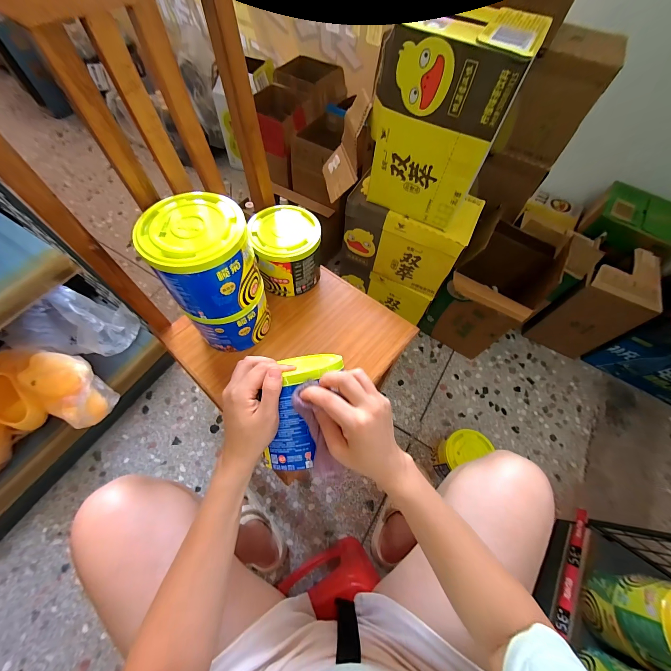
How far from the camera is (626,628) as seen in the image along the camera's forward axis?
51.4 cm

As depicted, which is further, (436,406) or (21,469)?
(436,406)

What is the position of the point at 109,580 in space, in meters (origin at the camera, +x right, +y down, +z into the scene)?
(-0.276, 0.301, 0.355)

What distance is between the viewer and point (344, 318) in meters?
0.59

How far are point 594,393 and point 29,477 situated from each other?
163.6 cm

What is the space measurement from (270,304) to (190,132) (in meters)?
0.30

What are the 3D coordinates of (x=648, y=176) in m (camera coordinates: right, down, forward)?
(1.038, -0.529, 0.963)

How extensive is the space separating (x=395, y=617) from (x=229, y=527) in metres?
0.31

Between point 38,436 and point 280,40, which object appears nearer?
point 38,436

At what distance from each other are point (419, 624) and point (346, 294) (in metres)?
0.54

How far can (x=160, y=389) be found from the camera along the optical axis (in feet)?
2.98

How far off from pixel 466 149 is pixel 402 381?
661mm

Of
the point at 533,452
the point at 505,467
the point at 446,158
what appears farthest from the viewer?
the point at 533,452

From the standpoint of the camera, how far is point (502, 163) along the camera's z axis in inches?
33.46

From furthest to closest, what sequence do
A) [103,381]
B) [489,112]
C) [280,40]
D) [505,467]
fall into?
[280,40], [103,381], [489,112], [505,467]

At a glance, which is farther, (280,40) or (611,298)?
(280,40)

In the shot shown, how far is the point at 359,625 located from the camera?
44.5 centimetres

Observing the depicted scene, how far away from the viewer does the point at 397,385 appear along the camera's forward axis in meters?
0.96

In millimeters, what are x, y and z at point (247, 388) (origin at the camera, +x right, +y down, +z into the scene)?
(-98, 59, 324)

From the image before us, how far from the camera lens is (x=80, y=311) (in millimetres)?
720

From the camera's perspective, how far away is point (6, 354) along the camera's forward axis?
71.5 centimetres

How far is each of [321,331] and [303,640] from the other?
47.5cm

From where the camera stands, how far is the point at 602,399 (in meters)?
0.99
